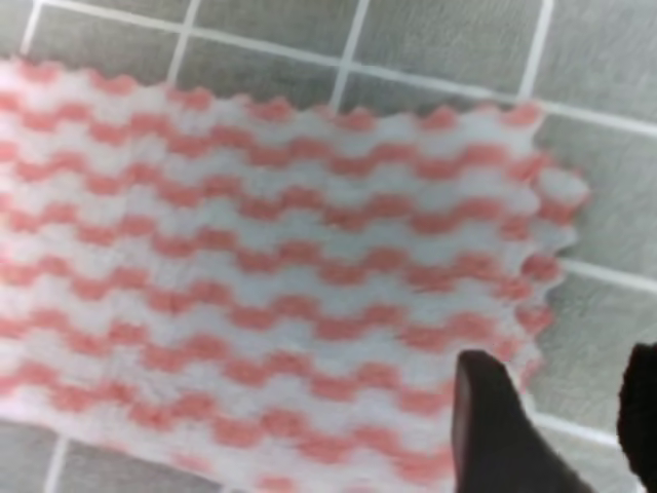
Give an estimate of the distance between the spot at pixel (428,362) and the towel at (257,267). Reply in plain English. Measured in 3D, the distance from the spot at pixel (428,362) to the towel at (257,267) is 2.0 inches.
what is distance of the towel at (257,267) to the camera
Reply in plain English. In camera coordinates, the towel at (257,267) has a depth of 6.5 inches.
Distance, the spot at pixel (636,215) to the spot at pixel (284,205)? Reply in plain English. The straight-line distance between the spot at pixel (636,215) and the spot at pixel (284,205) is 3.5 inches.
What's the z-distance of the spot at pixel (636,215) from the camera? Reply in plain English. In camera coordinates, the spot at pixel (636,215) has a depth of 6.3 inches.
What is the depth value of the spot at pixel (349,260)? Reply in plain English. The distance between the camera and the spot at pixel (349,260) comes out to 6.4 inches.
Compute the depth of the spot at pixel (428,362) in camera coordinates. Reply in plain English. The camera sees the spot at pixel (428,362) at a depth of 6.2 inches.
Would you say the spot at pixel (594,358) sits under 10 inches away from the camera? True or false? true
